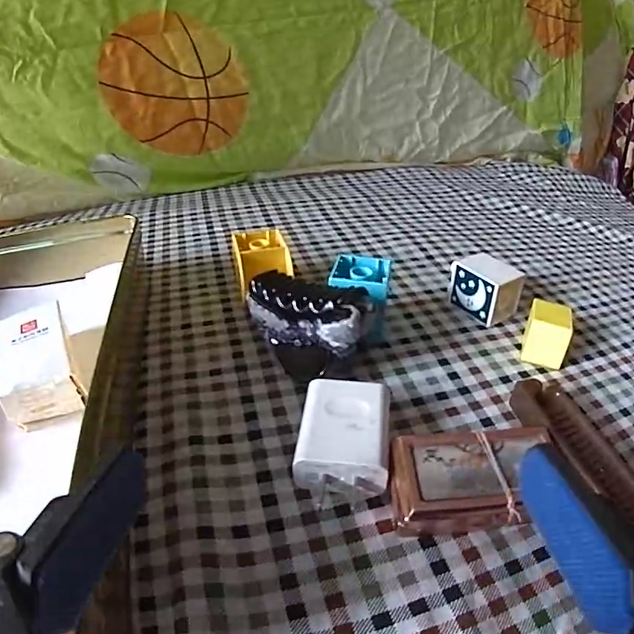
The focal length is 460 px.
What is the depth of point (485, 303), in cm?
27.7
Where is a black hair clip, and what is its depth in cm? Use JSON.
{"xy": [307, 315], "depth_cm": 22.2}
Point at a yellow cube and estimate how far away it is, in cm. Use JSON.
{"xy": [547, 332], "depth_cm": 23.8}
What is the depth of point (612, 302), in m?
0.31
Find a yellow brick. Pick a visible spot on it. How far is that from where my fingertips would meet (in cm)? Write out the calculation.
Where the fingertips would meet: at (329, 436), depth ≈ 13.1 cm
Yellow brick: at (260, 256), depth ≈ 27.3 cm
Forward = object depth − fingertip depth = 27.3 − 13.1 = 14.2 cm
Right of the fingertips ≈ -4.2 cm
Down from the fingertips ≈ -7.2 cm
Distance = √(forward² + right² + down²) = √(14.2² + (-4.2)² + (-7.2)²) = 16.5 cm
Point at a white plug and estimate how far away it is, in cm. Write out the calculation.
Position in the image: (342, 438)
Opposite edges: (297, 439), (388, 441)
Size in the image = √((388 − 297)² + (441 − 439)²) = 91 px
Physical size ≈ 3.7 cm
Depth = focal length × physical size / size in the image = 460 × 3.7 / 91 = 18.7 cm
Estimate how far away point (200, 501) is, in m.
0.17
